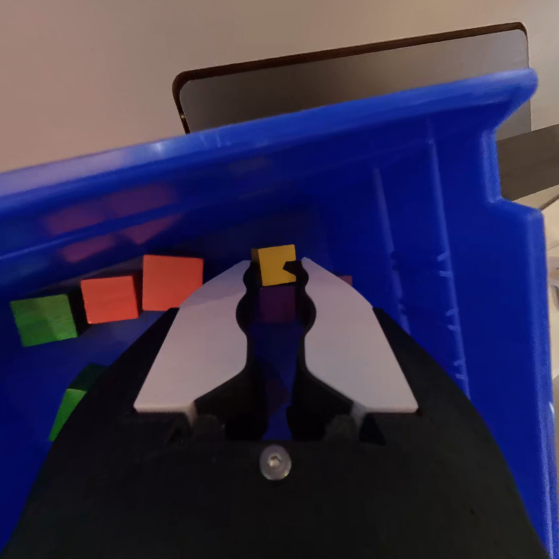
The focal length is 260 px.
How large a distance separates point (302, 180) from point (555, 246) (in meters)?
0.276

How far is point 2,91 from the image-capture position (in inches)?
4.33

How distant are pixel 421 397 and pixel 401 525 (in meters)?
0.030

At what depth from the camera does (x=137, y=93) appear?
12.6 cm

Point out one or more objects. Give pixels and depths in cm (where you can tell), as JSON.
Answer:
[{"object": "green cube", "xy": [44, 319], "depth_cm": 10.6}, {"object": "blue box", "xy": [334, 175]}, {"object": "purple cube", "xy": [275, 304], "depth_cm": 13.2}, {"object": "yellow cube", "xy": [272, 264], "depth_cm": 12.1}]

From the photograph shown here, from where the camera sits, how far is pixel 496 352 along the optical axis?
96 mm

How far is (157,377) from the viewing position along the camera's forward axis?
0.222ft

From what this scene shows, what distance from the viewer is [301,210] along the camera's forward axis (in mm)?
158

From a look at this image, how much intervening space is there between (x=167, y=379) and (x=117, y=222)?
0.042 metres

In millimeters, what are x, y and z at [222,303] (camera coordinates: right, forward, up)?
(-21, 94, -9)

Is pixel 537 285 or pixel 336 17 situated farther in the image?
pixel 336 17

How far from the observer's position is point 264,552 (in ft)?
0.125

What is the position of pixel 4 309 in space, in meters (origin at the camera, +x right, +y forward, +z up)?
(-0.128, 0.118, -0.014)

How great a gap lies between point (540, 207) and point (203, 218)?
28.4 cm

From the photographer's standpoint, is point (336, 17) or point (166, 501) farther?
point (336, 17)

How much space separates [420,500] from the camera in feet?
0.144

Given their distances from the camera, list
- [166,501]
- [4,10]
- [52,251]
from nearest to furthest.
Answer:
[166,501]
[52,251]
[4,10]

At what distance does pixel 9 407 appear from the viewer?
0.120 metres
